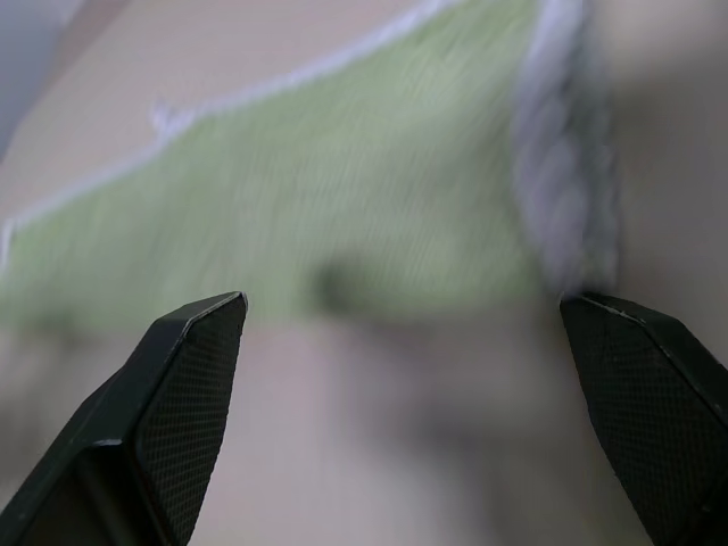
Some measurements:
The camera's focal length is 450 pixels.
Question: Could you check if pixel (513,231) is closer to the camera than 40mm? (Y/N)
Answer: N

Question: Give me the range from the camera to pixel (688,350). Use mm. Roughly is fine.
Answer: 65

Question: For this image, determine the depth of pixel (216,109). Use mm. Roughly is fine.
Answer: 207

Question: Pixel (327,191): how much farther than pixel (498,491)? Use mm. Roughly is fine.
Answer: 53

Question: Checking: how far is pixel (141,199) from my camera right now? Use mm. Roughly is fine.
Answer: 230

